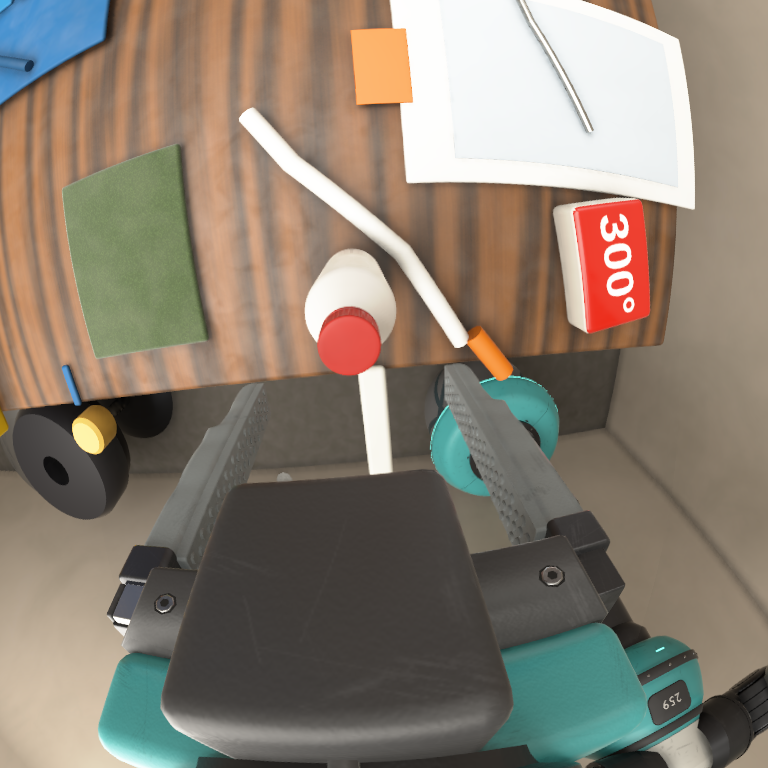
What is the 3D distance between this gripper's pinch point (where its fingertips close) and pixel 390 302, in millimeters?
76

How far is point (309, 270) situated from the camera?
36.5 cm

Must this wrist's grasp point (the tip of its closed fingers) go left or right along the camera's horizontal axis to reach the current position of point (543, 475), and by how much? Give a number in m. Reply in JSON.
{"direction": "right", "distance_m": 0.055}

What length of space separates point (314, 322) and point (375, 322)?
1.78 inches

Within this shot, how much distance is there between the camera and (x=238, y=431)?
0.410ft

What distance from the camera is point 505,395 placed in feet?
2.80

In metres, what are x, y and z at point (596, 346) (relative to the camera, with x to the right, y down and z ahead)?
(0.271, -0.048, 0.425)

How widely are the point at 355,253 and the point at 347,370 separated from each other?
0.17 meters

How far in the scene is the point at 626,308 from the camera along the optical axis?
353 millimetres

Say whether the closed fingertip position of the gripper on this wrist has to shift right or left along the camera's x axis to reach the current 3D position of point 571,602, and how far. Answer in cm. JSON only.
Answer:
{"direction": "right", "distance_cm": 4.3}

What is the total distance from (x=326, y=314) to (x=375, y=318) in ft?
0.09

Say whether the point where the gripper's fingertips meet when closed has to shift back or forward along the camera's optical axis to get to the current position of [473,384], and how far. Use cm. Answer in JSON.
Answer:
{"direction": "back", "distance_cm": 2.3}

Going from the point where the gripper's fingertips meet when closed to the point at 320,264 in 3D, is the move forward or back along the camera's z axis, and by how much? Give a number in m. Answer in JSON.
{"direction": "forward", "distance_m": 0.196}

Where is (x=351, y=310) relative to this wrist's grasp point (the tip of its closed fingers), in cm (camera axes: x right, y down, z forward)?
(-0.3, -3.8, 0.8)

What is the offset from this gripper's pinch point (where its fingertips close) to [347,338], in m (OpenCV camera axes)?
(-0.004, -0.024, 0.003)

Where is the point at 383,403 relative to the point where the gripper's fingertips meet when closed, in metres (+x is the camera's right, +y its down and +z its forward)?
(0.012, 0.019, 0.254)

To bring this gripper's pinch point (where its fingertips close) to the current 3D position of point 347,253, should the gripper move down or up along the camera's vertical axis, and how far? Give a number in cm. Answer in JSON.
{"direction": "up", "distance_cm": 11.5}

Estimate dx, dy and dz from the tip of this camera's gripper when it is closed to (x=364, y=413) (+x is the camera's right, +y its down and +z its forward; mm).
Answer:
(-9, 31, 259)

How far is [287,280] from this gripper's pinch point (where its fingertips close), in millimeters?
243

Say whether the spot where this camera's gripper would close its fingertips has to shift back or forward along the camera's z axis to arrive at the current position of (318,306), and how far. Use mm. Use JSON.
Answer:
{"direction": "forward", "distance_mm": 40}
